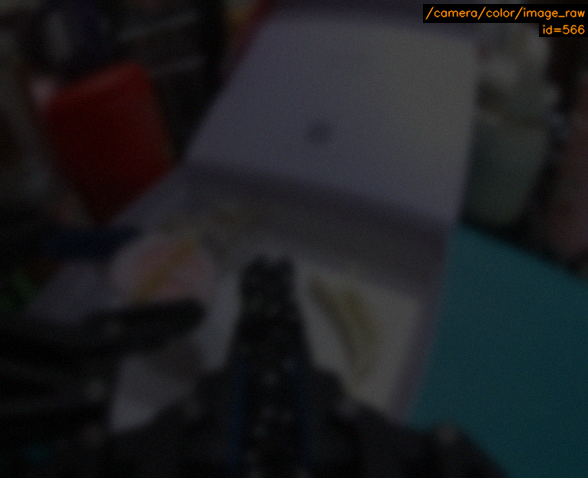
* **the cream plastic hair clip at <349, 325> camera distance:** 19 cm.
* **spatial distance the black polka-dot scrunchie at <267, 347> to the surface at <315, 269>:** 14 cm.
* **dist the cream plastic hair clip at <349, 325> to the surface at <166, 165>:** 21 cm.
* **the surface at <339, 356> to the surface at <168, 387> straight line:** 11 cm.
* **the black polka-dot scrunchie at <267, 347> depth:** 11 cm.
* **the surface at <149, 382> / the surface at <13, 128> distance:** 21 cm.
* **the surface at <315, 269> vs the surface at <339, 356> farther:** The surface at <315, 269>.
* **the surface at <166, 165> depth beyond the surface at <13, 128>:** 10 cm.
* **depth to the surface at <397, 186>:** 21 cm.
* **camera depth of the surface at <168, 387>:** 18 cm.
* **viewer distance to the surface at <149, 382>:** 18 cm.
